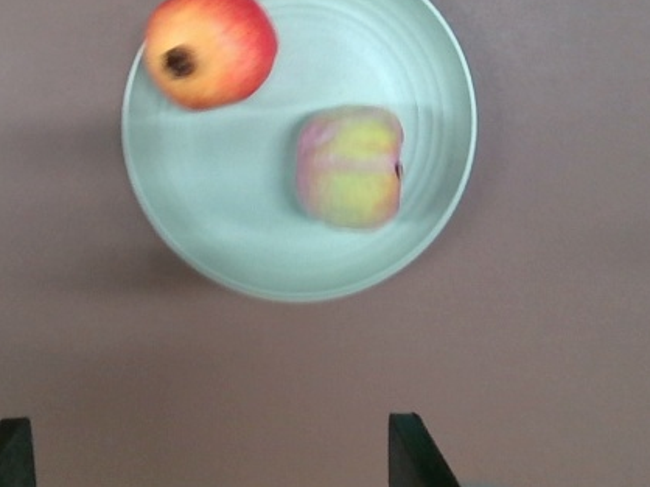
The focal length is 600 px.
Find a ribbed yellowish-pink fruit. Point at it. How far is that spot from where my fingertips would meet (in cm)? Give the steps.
Where the fingertips would meet: pixel (211, 425), depth ~ 16.4 cm
Ribbed yellowish-pink fruit: pixel (349, 165), depth ~ 33.9 cm
Forward = object depth - fingertip depth = 33.9 - 16.4 = 17.5 cm
Right of the fingertips ~ 6.6 cm
Down from the fingertips ~ -8.3 cm
Distance = sqrt(forward**2 + right**2 + down**2) = sqrt(17.5**2 + 6.6**2 + (-8.3)**2) = 20.5 cm
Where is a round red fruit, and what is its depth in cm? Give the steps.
Pixel: (210, 44)
Edge pixels: (148, 72), (271, 22)
Size in the image = sqrt((271 - 148)**2 + (72 - 22)**2) = 133 px
True size ~ 7.1 cm
Distance = focal length * true size / size in the image = 600 * 7.1 / 133 = 32.0 cm
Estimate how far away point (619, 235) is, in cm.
39.6
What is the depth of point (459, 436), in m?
0.44
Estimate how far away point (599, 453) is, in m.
0.43
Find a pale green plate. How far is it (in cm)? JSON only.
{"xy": [216, 220], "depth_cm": 42.1}
